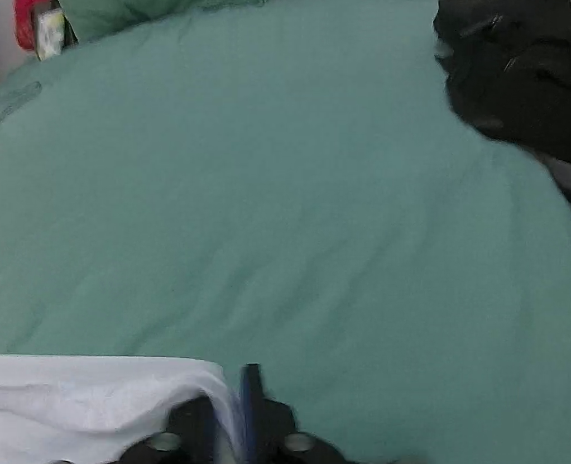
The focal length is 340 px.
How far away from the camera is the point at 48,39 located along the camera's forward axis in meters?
0.852

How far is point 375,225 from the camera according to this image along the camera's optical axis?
0.199 m

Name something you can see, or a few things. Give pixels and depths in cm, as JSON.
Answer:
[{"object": "garment", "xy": [7, 421], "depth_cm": 11.3}]

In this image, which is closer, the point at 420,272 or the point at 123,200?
the point at 420,272

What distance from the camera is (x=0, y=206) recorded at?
26.9 centimetres

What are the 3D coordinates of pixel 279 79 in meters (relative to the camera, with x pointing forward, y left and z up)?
(0.354, 0.001, 0.169)

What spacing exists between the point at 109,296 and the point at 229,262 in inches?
2.93

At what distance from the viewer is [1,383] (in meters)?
0.119

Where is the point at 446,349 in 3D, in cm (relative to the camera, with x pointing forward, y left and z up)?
(14.4, -7.8, -5.2)

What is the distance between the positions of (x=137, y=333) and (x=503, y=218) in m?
0.236

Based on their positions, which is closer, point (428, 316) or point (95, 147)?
point (428, 316)

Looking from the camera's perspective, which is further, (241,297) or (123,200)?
(123,200)

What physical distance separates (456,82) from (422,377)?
29.5 cm

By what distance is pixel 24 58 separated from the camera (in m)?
1.308

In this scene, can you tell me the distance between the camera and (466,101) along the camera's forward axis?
27.5 cm

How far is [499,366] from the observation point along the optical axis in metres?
0.134

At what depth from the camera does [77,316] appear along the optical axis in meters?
0.170

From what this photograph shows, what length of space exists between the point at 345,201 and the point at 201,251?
0.308 ft
